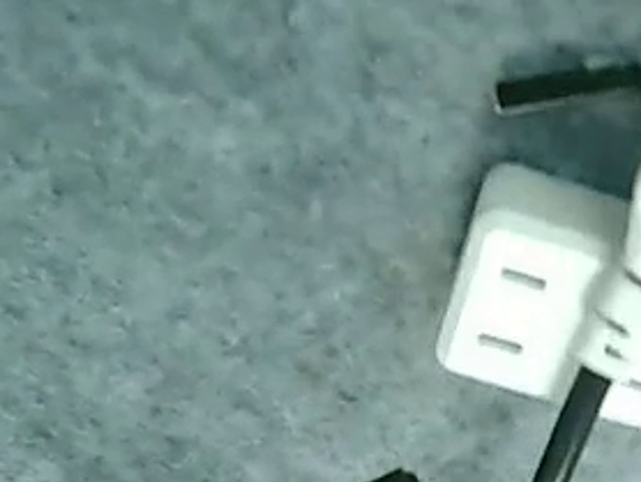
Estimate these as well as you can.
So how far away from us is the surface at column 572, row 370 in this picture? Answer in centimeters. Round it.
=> Around 16 centimeters.
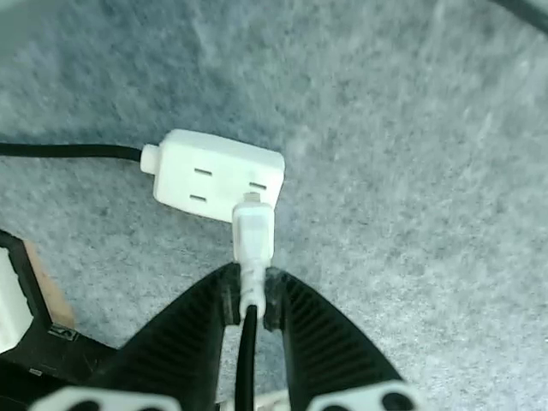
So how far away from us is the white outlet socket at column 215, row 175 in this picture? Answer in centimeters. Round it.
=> Around 15 centimeters.
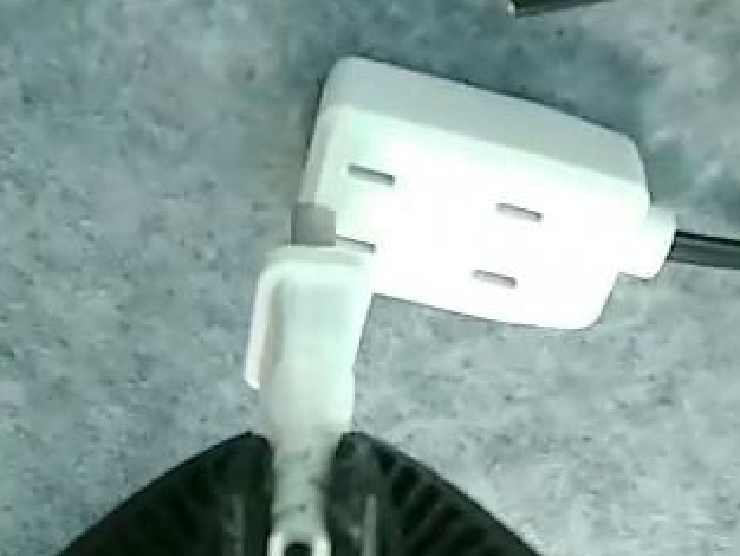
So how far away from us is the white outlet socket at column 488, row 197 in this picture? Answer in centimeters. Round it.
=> Around 15 centimeters.
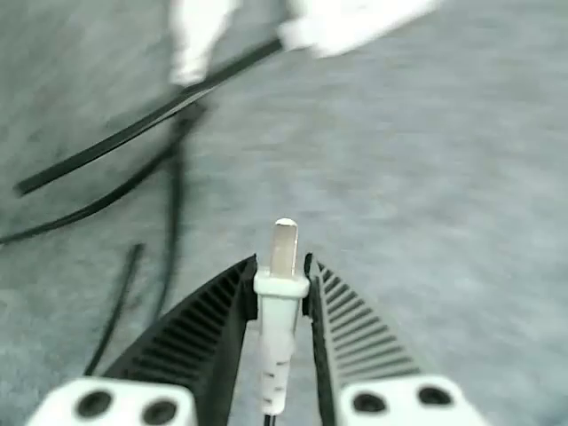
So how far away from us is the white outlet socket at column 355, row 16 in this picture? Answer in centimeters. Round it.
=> Around 15 centimeters.
